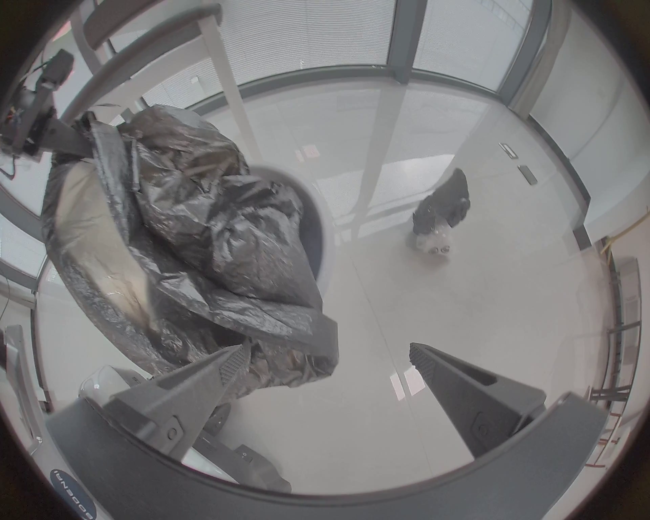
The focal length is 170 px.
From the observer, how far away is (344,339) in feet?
1.137

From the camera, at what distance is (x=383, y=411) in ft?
0.960

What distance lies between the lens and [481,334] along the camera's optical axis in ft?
1.089

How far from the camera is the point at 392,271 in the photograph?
39.0 cm

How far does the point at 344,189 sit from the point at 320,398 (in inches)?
20.20

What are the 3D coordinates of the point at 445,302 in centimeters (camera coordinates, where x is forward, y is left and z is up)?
(36.3, -28.8, -10.0)

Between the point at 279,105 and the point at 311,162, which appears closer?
the point at 311,162

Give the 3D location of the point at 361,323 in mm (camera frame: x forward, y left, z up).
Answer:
(356, -76, -135)

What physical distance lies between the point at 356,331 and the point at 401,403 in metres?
0.196

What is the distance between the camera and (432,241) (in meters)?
0.357

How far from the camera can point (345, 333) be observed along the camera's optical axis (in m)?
0.350

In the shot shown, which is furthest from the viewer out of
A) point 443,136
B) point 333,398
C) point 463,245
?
point 443,136

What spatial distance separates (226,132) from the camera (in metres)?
0.581

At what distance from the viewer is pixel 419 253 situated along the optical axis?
0.403 meters

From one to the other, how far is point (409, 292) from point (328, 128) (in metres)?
0.619

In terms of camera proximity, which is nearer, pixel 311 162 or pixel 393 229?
pixel 393 229

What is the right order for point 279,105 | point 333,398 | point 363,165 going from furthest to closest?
point 279,105 → point 363,165 → point 333,398

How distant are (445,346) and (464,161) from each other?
0.666 meters

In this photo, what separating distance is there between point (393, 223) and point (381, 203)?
2.60 inches

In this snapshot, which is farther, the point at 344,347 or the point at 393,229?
the point at 393,229

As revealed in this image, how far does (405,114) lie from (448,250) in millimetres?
681

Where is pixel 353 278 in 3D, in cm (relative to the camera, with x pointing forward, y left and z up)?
(38.8, -6.4, -4.1)

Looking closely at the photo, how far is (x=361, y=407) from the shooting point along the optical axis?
0.297 metres
